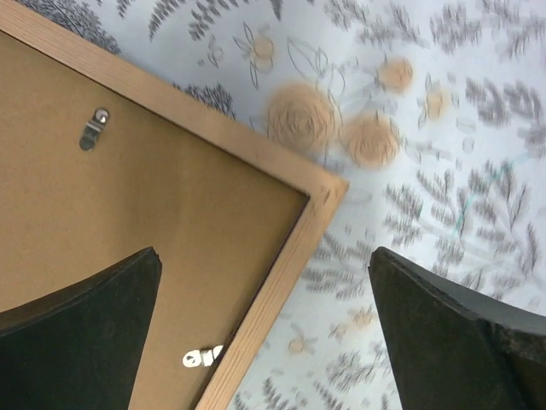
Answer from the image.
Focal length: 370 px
tool tip to the board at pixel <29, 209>: 129 mm.
the metal clip at pixel <97, 123> ahead of fingertips along the gripper's axis: 70 mm.
lateral gap from the fingertips to the metal clip at pixel <97, 123>: 84 mm to the left.
